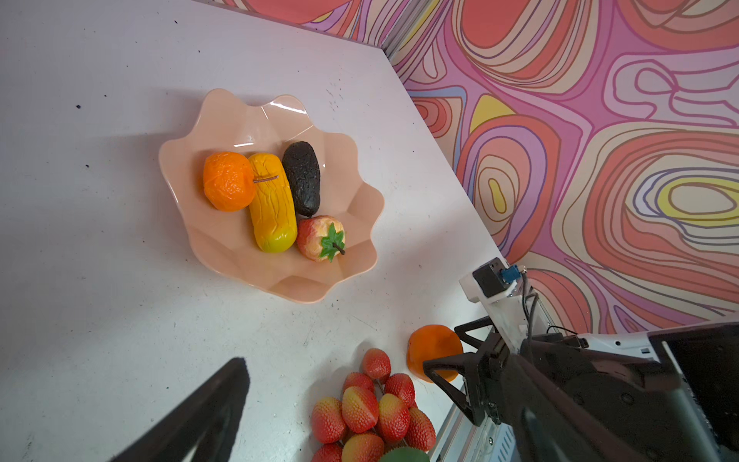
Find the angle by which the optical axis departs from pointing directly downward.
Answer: approx. 44 degrees
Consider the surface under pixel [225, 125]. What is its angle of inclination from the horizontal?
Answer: approx. 47 degrees
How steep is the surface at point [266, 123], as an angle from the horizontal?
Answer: approx. 46 degrees
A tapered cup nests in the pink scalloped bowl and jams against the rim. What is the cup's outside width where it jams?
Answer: approx. 9.4 in
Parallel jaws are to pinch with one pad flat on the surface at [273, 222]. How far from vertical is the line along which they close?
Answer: approx. 26 degrees
